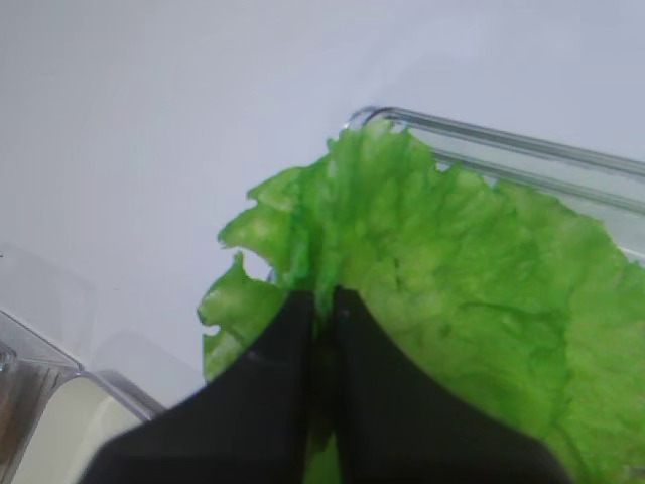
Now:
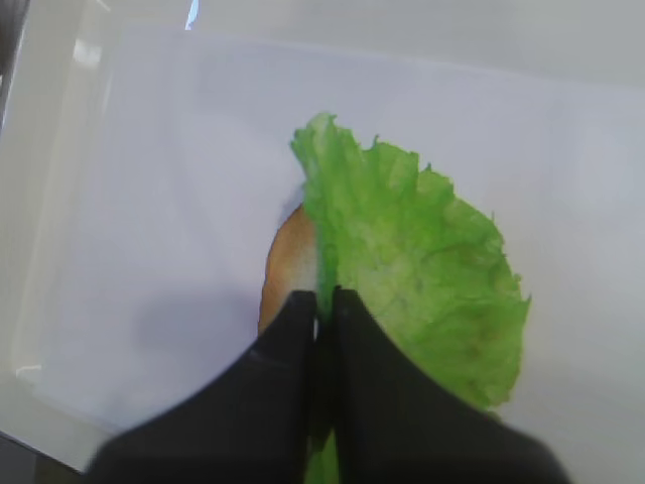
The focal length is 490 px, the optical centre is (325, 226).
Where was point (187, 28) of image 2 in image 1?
out of view
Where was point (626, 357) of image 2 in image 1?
out of view
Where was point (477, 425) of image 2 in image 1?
on the gripper
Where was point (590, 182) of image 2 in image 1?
out of view
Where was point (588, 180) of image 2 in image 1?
out of view
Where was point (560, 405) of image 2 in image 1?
out of view
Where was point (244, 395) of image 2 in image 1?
on the gripper
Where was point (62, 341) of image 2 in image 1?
out of view
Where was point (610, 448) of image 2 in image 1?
out of view
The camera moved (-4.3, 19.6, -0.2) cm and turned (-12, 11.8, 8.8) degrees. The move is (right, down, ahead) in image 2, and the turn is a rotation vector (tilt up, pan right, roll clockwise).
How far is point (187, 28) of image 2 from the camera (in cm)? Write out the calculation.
In image 1: out of view, so can't triangulate
Depth: about 24.4 cm
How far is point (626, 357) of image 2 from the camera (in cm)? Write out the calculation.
In image 1: out of view, so can't triangulate
Depth: about 17.2 cm
